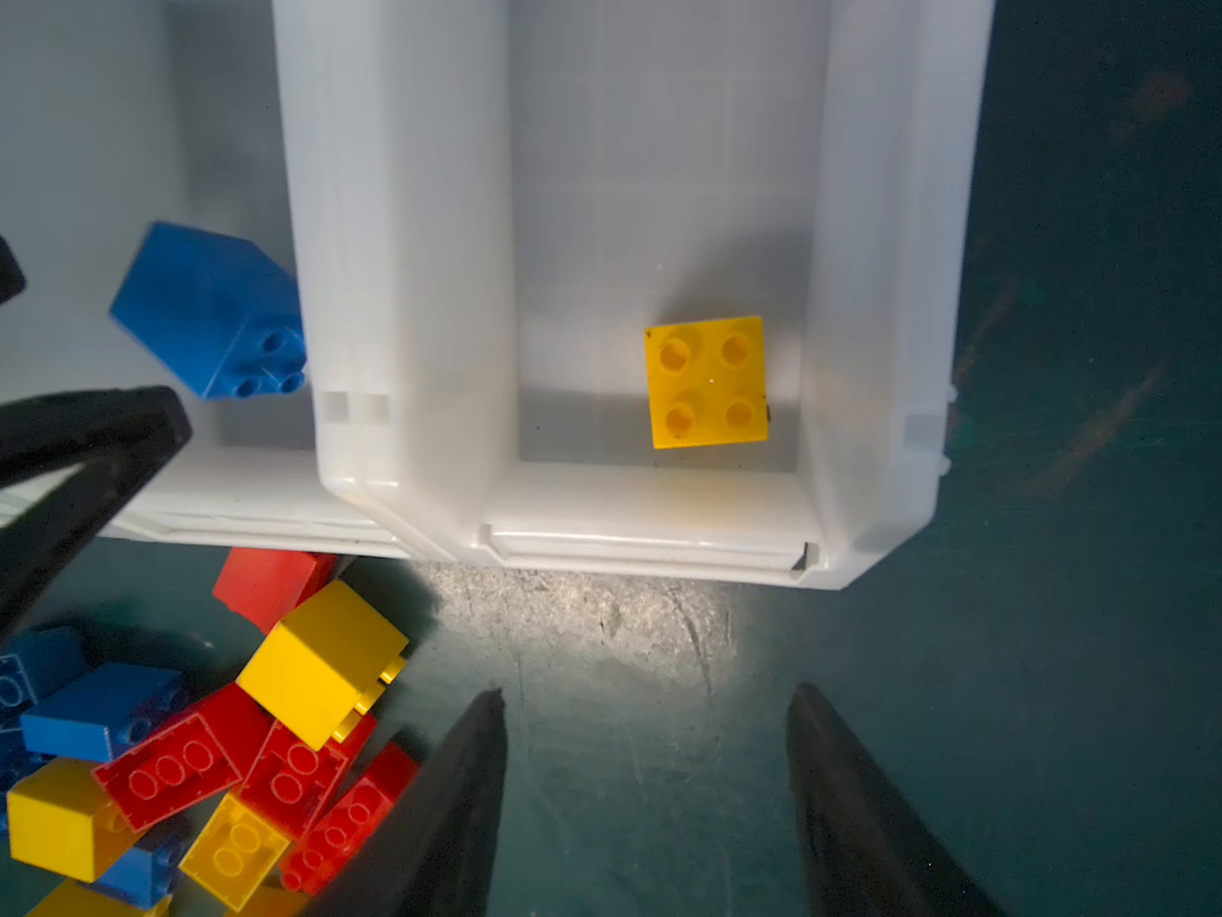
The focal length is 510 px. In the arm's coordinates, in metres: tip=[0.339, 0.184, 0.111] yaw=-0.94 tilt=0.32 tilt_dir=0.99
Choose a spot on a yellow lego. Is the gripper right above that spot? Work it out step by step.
Yellow lego: pixel (706, 358)
Going straight down, the gripper lands at: (652, 574)
Gap right in the image ~ 0.014 m
Gap up in the image ~ 0.060 m
Image right, in the arm's axes = (cos(yaw), sin(yaw)) = (cos(-0.94), sin(-0.94)) = (0.590, -0.808)
Image up, in the arm's axes = (-sin(yaw), cos(yaw)) = (0.808, 0.590)
Move = gap right * image right + gap up * image up = 0.014 * (0.590, -0.808) + 0.060 * (0.808, 0.590) = (0.057, 0.024) m
Goal = tip + move = (0.339, 0.184) + (0.057, 0.024) = (0.396, 0.208) m
Length of the move = sqrt(0.057**2 + 0.024**2) = 0.062 m
Lined up (within 0.02 m)? 0.062 >= 0.02, so no
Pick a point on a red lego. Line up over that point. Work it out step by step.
Red lego: pixel (197, 756)
Going straight down, the gripper lands at: (652, 574)
Gap right in the image ~ -0.188 m
Gap up in the image ~ -0.094 m
Image right, in the arm's axes = (cos(yaw), sin(yaw)) = (cos(-0.94), sin(-0.94)) = (0.590, -0.808)
Image up, in the arm's axes = (-sin(yaw), cos(yaw)) = (0.808, 0.590)
Move = gap right * image right + gap up * image up = -0.188 * (0.590, -0.808) + (-0.094) * (0.808, 0.590) = (-0.187, 0.096) m
Goal = tip + move = (0.339, 0.184) + (-0.187, 0.096) = (0.152, 0.280) m
Length of the move = sqrt((-0.187)**2 + 0.096**2) = 0.210 m
Lined up to begin with (within 0.02 m)? 0.210 >= 0.02, so no
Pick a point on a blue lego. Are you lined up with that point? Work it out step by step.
Blue lego: pixel (207, 303)
Going straight down, the gripper lands at: (652, 574)
Gap right in the image ~ -0.130 m
Gap up in the image ~ 0.074 m
Image right, in the arm's axes = (cos(yaw), sin(yaw)) = (cos(-0.94), sin(-0.94)) = (0.590, -0.808)
Image up, in the arm's axes = (-sin(yaw), cos(yaw)) = (0.808, 0.590)
Move = gap right * image right + gap up * image up = -0.130 * (0.590, -0.808) + 0.074 * (0.808, 0.590) = (-0.017, 0.149) m
Goal = tip + move = (0.339, 0.184) + (-0.017, 0.149) = (0.322, 0.333) m
Length of the move = sqrt((-0.017)**2 + 0.149**2) = 0.150 m
Lined up (within 0.02 m)? 0.150 >= 0.02, so no
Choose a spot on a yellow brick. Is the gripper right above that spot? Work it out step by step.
Yellow brick: pixel (69, 829)
Going straight down, the gripper lands at: (652, 574)
Gap right in the image ~ -0.239 m
Gap up in the image ~ -0.122 m
Image right, in the arm's axes = (cos(yaw), sin(yaw)) = (cos(-0.94), sin(-0.94)) = (0.590, -0.808)
Image up, in the arm's axes = (-sin(yaw), cos(yaw)) = (0.808, 0.590)
Move = gap right * image right + gap up * image up = -0.239 * (0.590, -0.808) + (-0.122) * (0.808, 0.590) = (-0.240, 0.121) m
Goal = tip + move = (0.339, 0.184) + (-0.240, 0.121) = (0.099, 0.305) m
Length of the move = sqrt((-0.240)**2 + 0.121**2) = 0.269 m
Lined up (within 0.02 m)? 0.269 >= 0.02, so no
